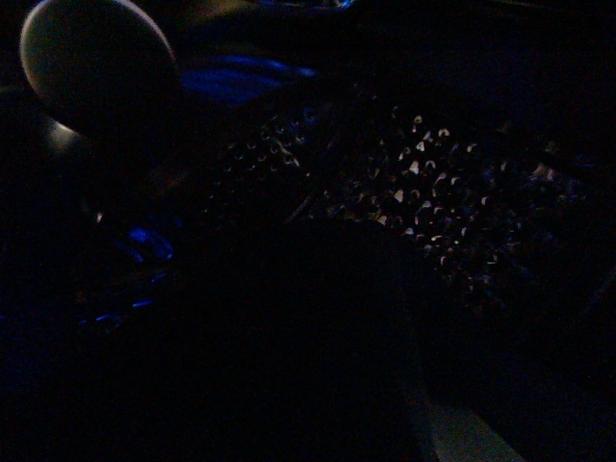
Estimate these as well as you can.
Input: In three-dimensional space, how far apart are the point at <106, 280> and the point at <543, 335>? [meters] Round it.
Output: My estimate is 0.40 m.
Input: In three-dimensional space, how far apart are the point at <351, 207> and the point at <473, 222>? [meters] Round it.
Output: My estimate is 0.15 m.
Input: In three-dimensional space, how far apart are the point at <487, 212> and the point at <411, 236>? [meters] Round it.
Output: My estimate is 0.08 m.
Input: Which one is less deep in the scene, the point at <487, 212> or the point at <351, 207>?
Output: The point at <487, 212> is the nearer one.
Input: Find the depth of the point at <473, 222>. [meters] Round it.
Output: 0.33 m from the camera.
